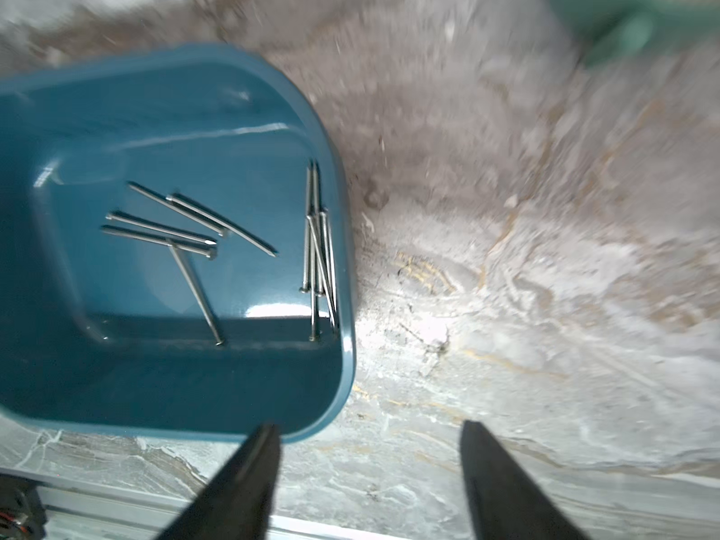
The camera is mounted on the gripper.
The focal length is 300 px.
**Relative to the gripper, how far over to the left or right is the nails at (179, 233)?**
13.6 cm left

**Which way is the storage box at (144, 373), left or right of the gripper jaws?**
left

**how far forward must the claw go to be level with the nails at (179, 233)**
13.0 cm

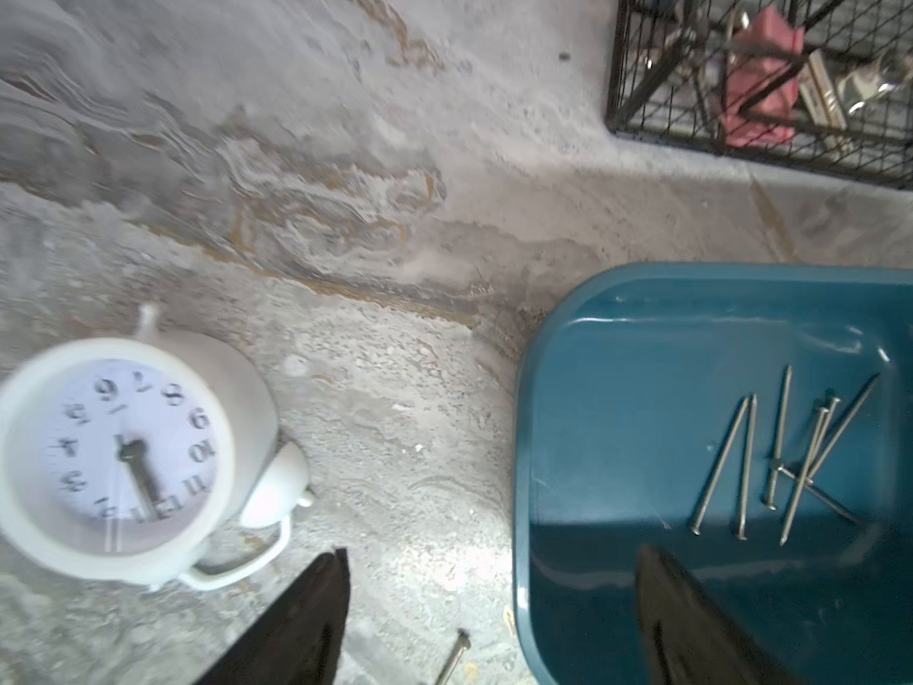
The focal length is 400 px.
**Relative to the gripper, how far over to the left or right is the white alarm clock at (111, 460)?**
15.0 cm left

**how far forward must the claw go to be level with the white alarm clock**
5.6 cm

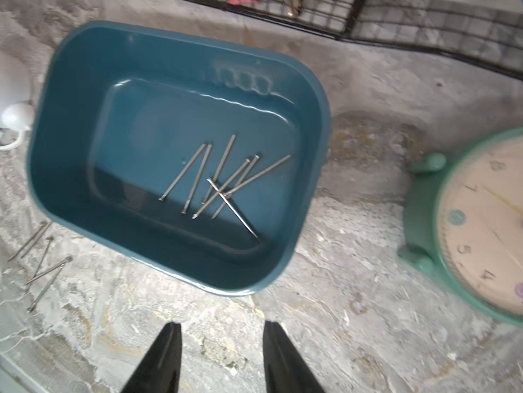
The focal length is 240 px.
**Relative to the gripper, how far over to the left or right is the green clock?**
18.8 cm right

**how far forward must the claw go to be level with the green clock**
7.8 cm

